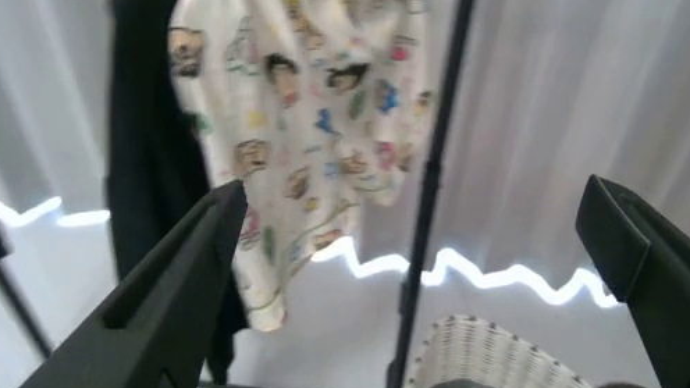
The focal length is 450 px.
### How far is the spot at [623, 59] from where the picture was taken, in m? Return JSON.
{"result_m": 0.99}

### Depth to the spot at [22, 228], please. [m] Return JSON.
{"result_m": 1.48}

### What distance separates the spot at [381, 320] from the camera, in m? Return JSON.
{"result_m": 1.29}

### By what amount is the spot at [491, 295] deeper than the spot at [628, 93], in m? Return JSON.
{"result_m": 0.35}

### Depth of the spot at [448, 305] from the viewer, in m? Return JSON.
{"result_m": 1.36}

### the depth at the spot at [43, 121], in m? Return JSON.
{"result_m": 1.40}

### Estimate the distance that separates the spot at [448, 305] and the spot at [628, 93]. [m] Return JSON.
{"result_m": 0.76}

